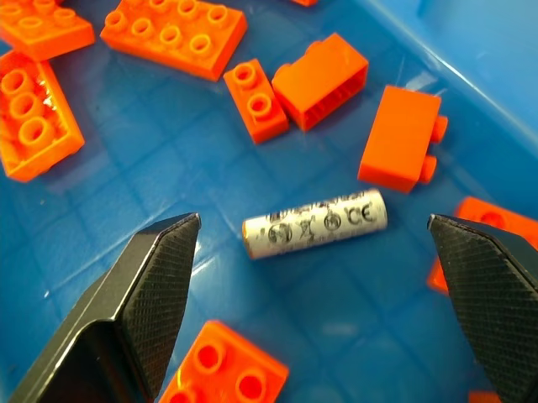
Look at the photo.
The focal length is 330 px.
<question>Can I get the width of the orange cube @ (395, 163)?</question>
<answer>0.7 in</answer>
